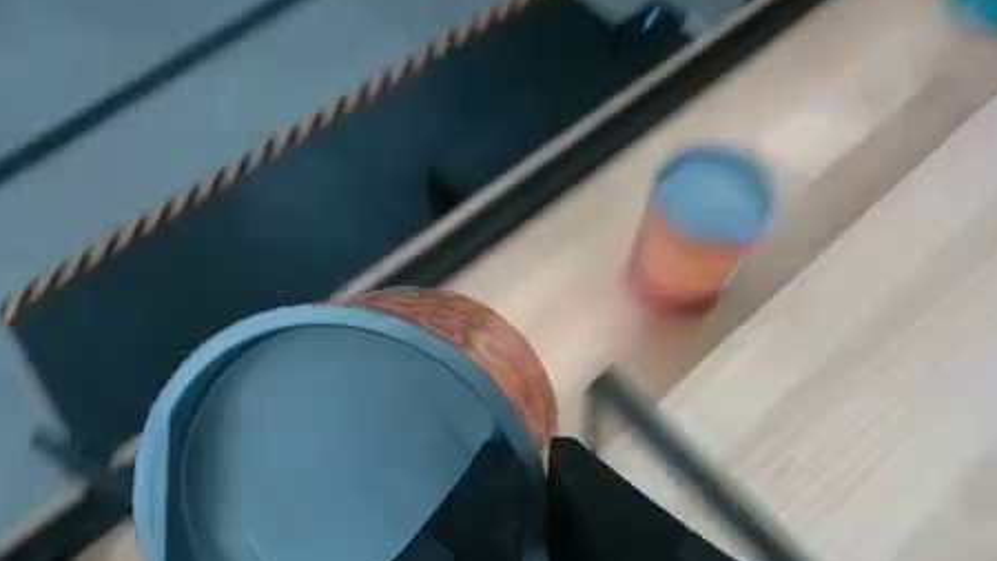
the orange-sided can real-world length	10 centimetres.
width across the orange-sided can	6 centimetres.
